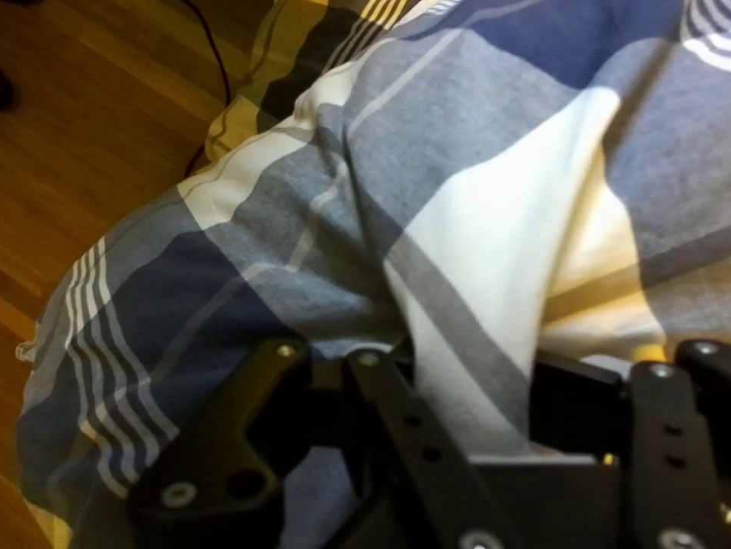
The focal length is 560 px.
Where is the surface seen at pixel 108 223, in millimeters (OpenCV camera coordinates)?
(-659, -130, 1400)

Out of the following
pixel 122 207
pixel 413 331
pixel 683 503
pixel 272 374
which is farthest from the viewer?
pixel 122 207

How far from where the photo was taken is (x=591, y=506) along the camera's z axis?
0.082 meters

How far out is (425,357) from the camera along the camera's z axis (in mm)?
131

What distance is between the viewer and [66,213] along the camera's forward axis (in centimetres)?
141.7

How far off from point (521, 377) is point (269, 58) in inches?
27.31

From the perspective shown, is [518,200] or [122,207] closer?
[518,200]

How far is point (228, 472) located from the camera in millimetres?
89

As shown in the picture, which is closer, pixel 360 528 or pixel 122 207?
pixel 360 528

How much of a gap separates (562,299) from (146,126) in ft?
4.585

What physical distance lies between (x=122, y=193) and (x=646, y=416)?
146.6 centimetres

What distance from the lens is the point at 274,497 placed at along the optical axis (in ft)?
0.291

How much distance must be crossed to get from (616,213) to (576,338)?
3.3cm

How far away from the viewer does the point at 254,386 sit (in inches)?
4.32

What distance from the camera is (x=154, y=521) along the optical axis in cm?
7.9

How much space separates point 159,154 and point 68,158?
0.837 feet

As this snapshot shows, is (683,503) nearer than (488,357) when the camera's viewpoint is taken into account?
Yes

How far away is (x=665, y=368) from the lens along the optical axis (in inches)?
4.71

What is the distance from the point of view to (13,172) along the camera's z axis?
142.8 centimetres

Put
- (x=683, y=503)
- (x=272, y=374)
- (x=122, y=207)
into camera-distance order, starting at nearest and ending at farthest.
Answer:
(x=683, y=503) → (x=272, y=374) → (x=122, y=207)

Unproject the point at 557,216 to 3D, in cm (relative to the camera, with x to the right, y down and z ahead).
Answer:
(4.7, -1.4, 13.8)

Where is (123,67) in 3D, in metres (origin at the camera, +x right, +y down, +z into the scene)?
(-0.596, -0.510, 1.349)

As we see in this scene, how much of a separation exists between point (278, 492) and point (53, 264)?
1.578 metres
